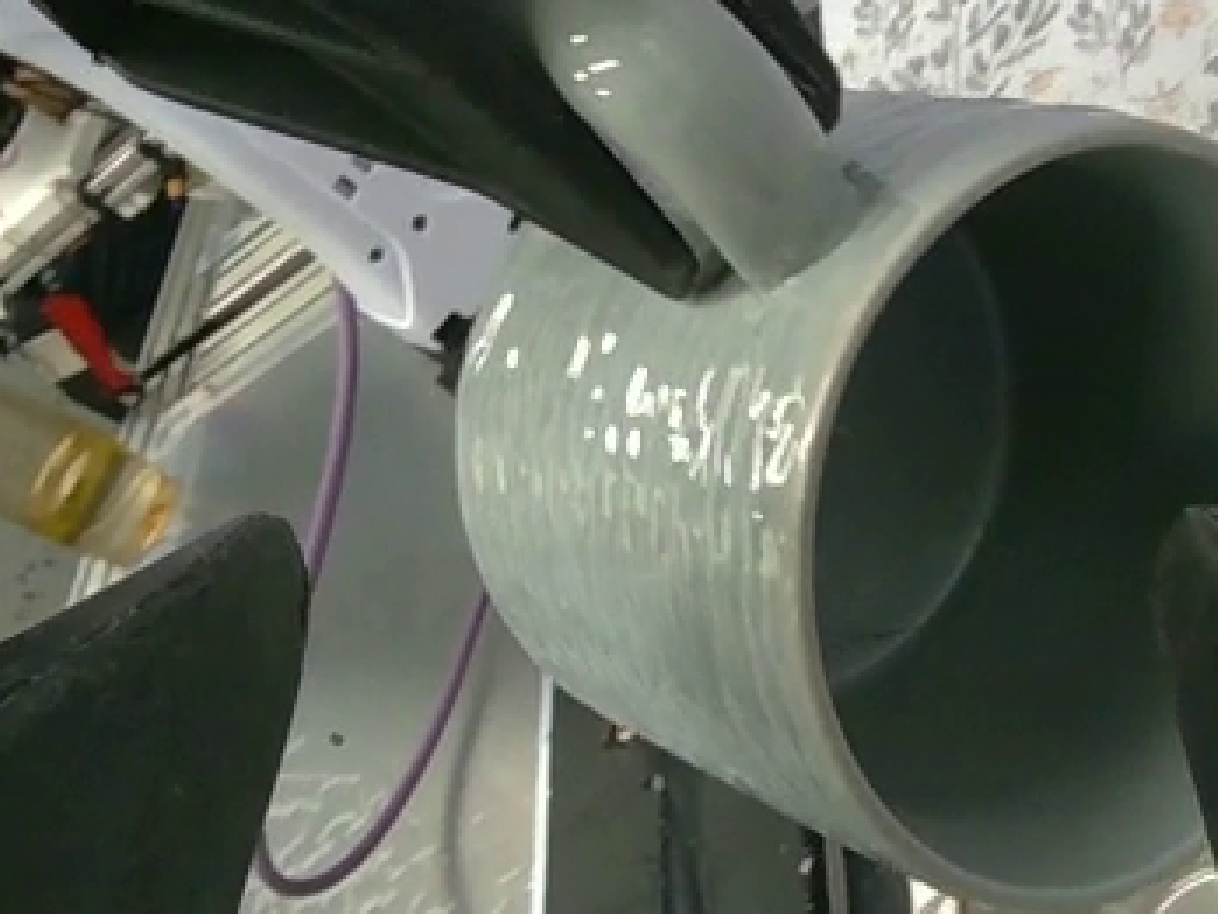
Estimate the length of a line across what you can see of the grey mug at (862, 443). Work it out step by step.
Physical span: about 8.2 cm
Endpoints: (750, 792), (973, 102)
Span in the image = sqrt((973 - 750)^2 + (792 - 102)^2) = 725 px
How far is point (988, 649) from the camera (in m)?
0.23
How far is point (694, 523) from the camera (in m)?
0.16
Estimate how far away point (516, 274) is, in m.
0.21
